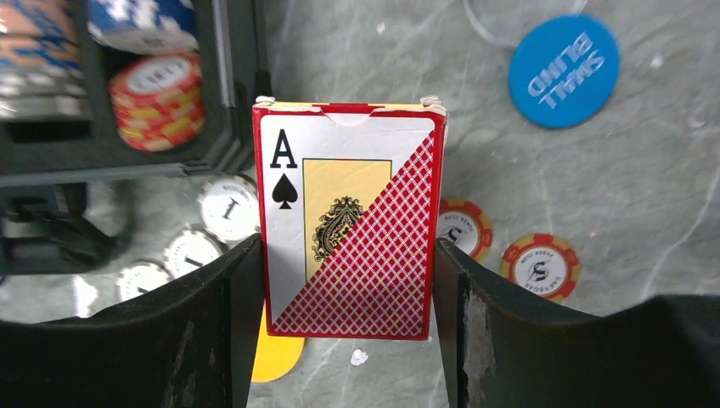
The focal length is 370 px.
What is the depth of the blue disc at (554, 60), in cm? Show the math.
Actual span ≈ 4.9 cm
Edge pixels: (528, 34), (600, 107)
Span in the image = sqrt((600 - 528)^2 + (107 - 34)^2) = 103 px
Depth = focal length * actual span / span in the image = 370 * 4.9 / 103 = 17.6 cm
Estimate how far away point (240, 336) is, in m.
0.110
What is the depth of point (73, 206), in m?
0.172
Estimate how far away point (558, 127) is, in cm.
18.4
